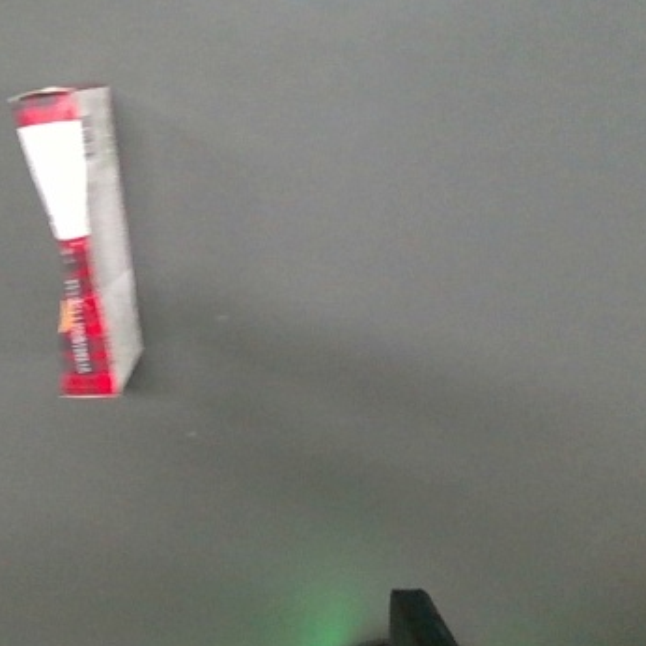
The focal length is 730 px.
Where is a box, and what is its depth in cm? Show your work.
Pixel: (64, 124)
Opposite edges: (58, 88), (113, 395)
Apparent span = √((113 - 58)² + (395 - 88)²) = 312 px
Actual span ≈ 20.9 cm
Distance from the camera = focal length × actual span / apparent span = 730 × 20.9 / 312 = 48.9 cm
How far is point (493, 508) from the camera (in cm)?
64.7
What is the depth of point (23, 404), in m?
0.656
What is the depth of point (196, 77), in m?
0.537
